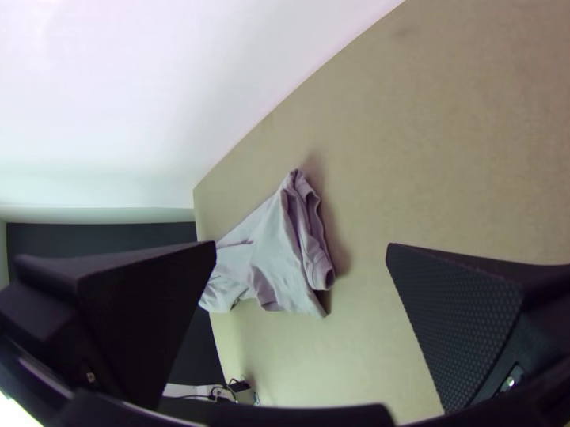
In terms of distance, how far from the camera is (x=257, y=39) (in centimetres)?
31.8

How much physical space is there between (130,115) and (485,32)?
1.879 feet

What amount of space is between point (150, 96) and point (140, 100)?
0.076 feet

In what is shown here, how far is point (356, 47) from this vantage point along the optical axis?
28.7cm

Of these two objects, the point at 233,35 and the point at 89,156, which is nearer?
the point at 233,35

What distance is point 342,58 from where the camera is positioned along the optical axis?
0.312 metres

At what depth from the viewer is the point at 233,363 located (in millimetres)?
774

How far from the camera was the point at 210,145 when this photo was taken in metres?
0.645

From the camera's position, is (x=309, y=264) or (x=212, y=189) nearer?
(x=309, y=264)

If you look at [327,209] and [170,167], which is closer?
[327,209]

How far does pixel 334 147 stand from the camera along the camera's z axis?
34.2 centimetres

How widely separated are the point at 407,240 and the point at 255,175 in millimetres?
350

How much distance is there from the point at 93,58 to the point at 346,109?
1.234 feet

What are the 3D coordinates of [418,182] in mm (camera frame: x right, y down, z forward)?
(131, -28, 244)

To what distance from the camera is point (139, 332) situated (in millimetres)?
61

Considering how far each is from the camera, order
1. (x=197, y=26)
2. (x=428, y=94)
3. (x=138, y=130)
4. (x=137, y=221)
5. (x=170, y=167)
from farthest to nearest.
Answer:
(x=137, y=221), (x=170, y=167), (x=138, y=130), (x=197, y=26), (x=428, y=94)

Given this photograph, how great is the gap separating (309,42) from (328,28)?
3.6 cm

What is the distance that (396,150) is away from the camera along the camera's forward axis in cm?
26.2

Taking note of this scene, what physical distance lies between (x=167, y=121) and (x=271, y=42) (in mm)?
288

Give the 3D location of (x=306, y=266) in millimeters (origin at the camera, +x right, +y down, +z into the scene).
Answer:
(30, 75, 375)

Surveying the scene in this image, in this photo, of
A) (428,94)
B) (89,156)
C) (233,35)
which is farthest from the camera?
(89,156)

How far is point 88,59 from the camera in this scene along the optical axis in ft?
0.893

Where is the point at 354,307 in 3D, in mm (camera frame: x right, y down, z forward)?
(87, 124, 331)
